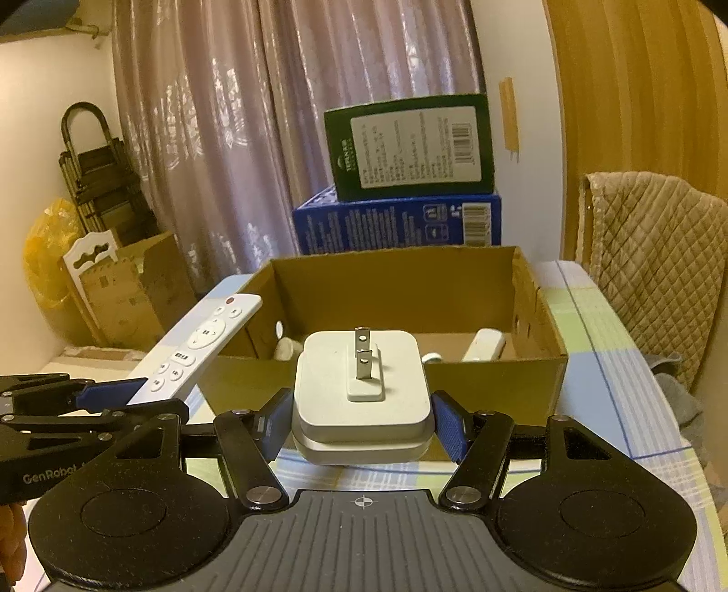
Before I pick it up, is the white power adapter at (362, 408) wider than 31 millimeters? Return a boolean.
true
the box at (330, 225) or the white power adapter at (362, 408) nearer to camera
the white power adapter
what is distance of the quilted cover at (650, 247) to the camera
18.5 inches
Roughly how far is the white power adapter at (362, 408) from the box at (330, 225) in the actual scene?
14.6 inches
